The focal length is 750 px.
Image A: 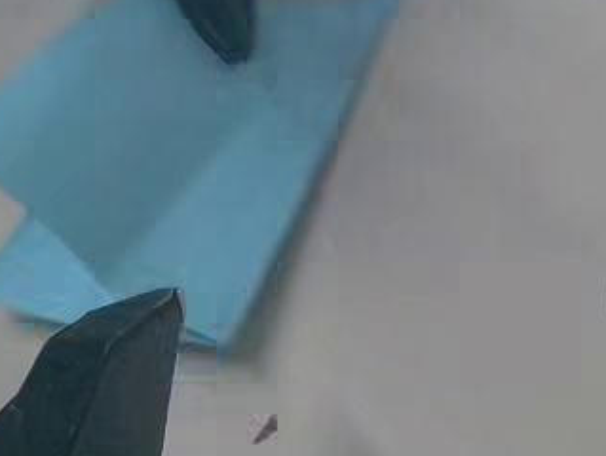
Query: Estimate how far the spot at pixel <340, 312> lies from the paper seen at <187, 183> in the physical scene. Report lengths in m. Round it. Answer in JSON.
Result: {"estimate_m": 0.06}
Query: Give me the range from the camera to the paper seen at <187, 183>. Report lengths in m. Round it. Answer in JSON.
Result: {"estimate_m": 0.20}
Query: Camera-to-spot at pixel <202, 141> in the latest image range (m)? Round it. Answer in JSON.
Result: {"estimate_m": 0.20}
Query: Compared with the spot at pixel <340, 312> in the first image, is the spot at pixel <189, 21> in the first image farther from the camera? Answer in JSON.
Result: {"estimate": true}
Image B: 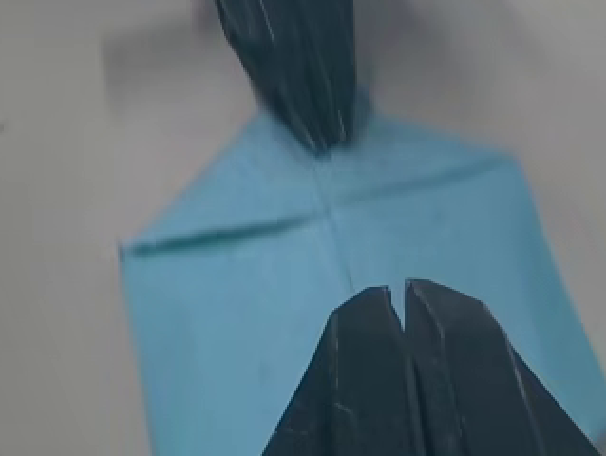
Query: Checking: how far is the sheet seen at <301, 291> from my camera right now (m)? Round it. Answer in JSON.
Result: {"estimate_m": 0.16}
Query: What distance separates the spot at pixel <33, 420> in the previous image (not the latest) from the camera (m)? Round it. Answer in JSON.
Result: {"estimate_m": 0.07}
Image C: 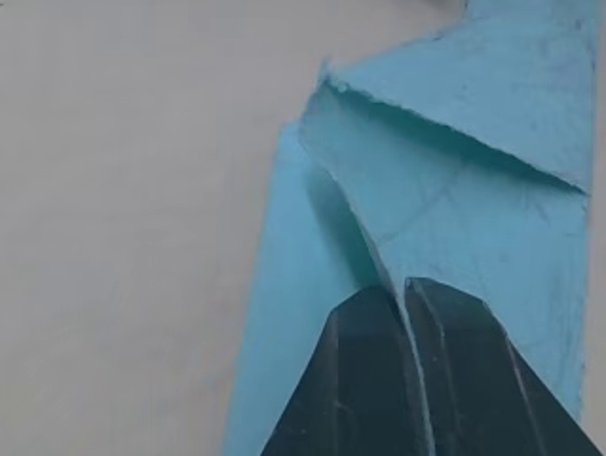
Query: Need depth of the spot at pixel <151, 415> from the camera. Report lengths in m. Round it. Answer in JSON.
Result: {"estimate_m": 0.09}
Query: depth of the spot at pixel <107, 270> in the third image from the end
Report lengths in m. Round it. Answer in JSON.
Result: {"estimate_m": 0.18}
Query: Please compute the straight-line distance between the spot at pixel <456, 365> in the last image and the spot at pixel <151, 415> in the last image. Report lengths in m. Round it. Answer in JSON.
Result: {"estimate_m": 0.04}
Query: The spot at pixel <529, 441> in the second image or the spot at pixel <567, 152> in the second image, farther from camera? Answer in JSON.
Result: {"estimate": "spot at pixel <567, 152> in the second image"}
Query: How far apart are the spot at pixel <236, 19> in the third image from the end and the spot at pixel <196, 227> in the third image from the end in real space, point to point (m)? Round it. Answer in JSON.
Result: {"estimate_m": 0.06}
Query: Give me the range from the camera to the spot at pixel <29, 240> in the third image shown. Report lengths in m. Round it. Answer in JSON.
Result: {"estimate_m": 0.10}
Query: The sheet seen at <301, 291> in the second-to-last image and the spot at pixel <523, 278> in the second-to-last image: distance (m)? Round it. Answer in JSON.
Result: {"estimate_m": 0.05}
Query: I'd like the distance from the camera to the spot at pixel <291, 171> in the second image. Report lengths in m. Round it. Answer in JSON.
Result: {"estimate_m": 0.18}
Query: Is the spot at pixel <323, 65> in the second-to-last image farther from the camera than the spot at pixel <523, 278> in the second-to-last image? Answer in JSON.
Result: {"estimate": true}
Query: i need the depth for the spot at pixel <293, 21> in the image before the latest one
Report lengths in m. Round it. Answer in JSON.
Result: {"estimate_m": 0.18}
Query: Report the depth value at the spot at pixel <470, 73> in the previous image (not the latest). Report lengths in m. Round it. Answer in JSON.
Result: {"estimate_m": 0.19}
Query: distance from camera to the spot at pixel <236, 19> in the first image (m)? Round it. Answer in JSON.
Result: {"estimate_m": 0.20}
